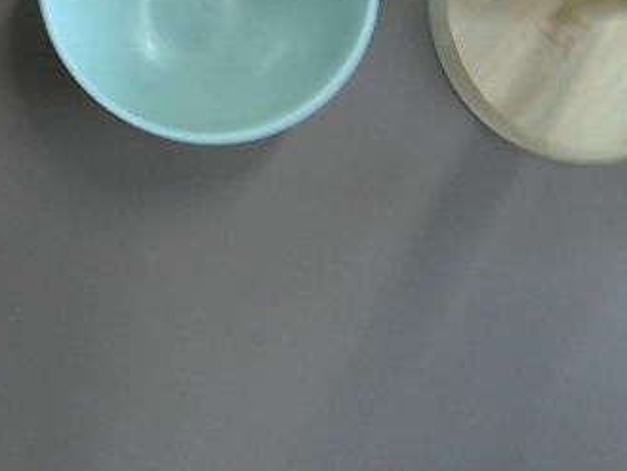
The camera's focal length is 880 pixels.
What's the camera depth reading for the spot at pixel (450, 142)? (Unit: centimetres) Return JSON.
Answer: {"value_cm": 41.5}
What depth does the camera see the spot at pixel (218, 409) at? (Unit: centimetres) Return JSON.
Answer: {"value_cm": 39.5}
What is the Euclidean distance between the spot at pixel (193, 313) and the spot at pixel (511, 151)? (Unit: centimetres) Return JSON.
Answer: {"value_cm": 16.6}
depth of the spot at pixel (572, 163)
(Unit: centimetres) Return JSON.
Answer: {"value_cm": 42.7}
